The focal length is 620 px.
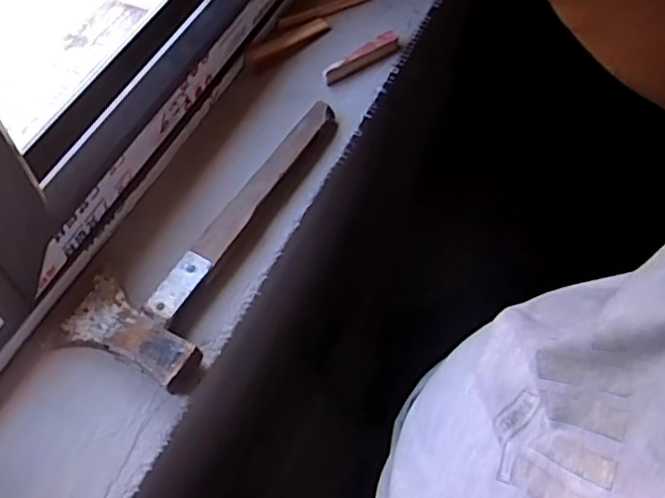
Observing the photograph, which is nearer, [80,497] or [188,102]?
[80,497]

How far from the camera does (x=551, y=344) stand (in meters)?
0.41

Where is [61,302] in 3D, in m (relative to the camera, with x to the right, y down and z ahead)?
(-0.247, 0.049, 0.551)

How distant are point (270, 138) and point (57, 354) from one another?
31.2 centimetres

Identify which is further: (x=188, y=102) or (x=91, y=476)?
(x=188, y=102)

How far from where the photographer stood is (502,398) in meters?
0.44

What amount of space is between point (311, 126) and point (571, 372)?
37.1 cm

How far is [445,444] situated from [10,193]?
37.1cm

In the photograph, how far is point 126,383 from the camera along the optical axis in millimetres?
532

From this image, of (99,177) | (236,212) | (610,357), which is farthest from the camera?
(236,212)

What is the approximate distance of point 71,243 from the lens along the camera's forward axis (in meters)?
0.54

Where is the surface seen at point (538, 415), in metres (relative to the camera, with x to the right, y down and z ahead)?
(0.135, 0.110, 0.420)

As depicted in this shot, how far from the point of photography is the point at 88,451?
0.51 metres

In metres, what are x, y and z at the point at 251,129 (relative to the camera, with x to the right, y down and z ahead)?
(-0.090, -0.133, 0.689)

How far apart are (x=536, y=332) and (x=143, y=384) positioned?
32.4 cm

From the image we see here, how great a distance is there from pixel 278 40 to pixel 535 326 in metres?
0.46

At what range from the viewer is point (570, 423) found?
0.40m

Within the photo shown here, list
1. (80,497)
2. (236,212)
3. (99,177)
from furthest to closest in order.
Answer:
(236,212), (99,177), (80,497)

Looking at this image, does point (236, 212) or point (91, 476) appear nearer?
point (91, 476)

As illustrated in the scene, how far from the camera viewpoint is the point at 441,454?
46.6 cm

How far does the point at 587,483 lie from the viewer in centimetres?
36.4

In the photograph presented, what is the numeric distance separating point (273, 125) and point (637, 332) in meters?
0.44

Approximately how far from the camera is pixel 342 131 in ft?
2.26
